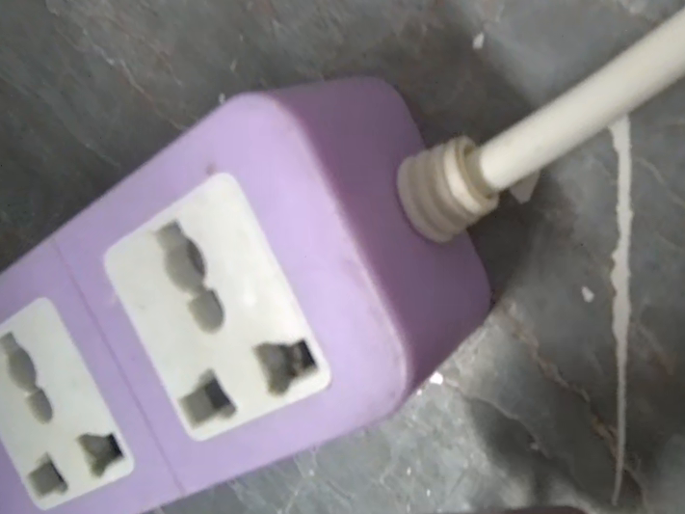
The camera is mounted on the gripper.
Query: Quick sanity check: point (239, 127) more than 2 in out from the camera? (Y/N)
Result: Y
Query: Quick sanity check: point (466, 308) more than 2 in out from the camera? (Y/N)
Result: Y
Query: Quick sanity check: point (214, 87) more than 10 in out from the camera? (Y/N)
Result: N
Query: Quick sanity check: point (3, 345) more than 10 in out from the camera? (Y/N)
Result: N
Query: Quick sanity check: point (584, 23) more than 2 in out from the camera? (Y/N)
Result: Y
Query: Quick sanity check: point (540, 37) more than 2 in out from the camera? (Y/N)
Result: Y
